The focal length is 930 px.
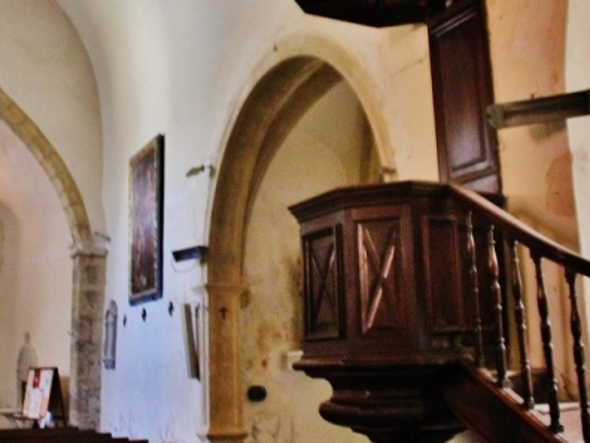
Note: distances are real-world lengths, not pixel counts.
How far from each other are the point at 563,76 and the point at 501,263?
844 mm

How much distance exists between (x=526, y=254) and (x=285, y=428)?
4.32m

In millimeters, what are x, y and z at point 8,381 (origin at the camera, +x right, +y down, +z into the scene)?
(-4177, 2319, 13579)

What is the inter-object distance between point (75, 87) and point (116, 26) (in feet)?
4.45

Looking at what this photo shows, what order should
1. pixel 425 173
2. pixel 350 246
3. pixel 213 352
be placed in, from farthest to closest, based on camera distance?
pixel 213 352 → pixel 425 173 → pixel 350 246

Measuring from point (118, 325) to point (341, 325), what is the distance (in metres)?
6.93

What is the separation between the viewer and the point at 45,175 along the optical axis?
11.2 metres

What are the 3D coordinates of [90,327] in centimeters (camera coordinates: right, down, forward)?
(-236, 121, 1070)

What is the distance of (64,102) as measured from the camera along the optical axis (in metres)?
10.9

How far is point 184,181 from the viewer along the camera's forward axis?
8.48m

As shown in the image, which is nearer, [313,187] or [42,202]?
[313,187]

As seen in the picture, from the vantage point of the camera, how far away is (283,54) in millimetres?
6634

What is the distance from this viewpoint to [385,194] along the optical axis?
353 cm

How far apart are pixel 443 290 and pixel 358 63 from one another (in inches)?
96.2

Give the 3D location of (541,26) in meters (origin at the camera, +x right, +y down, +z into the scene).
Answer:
(1.09, -0.86, 4.06)

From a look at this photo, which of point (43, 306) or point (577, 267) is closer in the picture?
point (577, 267)

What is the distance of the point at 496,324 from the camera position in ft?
10.9

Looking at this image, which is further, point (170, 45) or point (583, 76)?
point (170, 45)

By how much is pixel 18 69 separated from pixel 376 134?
263 inches

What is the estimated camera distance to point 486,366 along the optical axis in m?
3.72

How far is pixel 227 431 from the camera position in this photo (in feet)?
24.9

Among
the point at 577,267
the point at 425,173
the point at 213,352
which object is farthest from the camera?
the point at 213,352

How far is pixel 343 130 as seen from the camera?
8308mm
